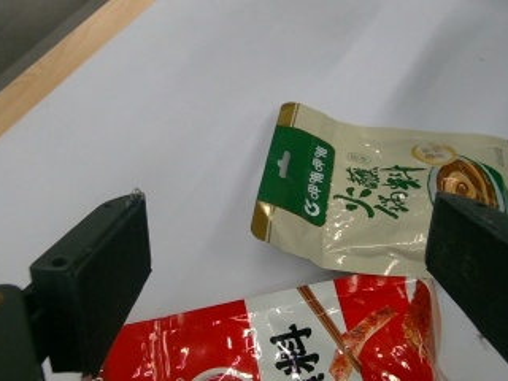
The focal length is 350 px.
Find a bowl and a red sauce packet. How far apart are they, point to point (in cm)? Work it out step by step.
Bowl: at (465, 181), depth ≈ 22.2 cm
Red sauce packet: at (288, 340), depth ≈ 20.8 cm
Difference in the image plane ≈ 15.2 cm
Depth difference = 22.2 − 20.8 = 1.4 cm
Straight-line distance = √(difference in the image plane² + depth difference²) = √(15.2² + 1.4²) = 15.3 cm
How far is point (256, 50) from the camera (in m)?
0.334
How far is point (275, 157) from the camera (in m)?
0.240
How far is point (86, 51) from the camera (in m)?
0.400
